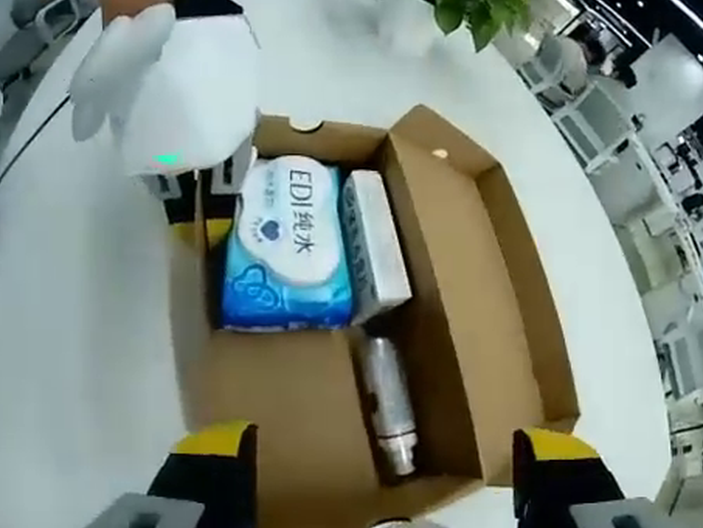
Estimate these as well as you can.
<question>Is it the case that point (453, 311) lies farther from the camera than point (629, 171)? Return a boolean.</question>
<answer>False</answer>
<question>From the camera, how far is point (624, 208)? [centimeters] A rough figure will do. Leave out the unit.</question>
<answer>217</answer>
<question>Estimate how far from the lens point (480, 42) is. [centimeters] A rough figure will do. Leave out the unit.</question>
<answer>50</answer>
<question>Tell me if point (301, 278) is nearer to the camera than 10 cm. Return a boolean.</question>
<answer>False</answer>
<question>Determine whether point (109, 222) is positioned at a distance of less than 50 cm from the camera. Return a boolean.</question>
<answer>True</answer>
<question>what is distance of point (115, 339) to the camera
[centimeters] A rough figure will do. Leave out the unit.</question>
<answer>20</answer>
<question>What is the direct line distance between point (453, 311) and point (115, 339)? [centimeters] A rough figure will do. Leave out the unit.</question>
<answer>26</answer>
